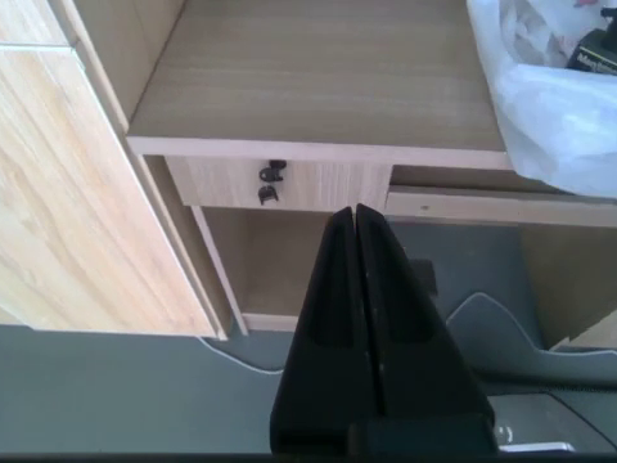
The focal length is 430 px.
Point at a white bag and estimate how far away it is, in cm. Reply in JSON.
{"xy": [588, 124], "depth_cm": 41.3}
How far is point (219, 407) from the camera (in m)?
1.039
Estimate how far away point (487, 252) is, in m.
1.267
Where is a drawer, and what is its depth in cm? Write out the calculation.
Pixel: (219, 181)
Opposite edges: (175, 180), (387, 188)
Apparent span = √((387 - 175)² + (188 - 180)²) = 212 px
Actual span ≈ 29.3 cm
Depth = focal length · actual span / apparent span = 430 · 29.3 / 212 = 59.4 cm
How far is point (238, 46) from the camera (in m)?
0.609
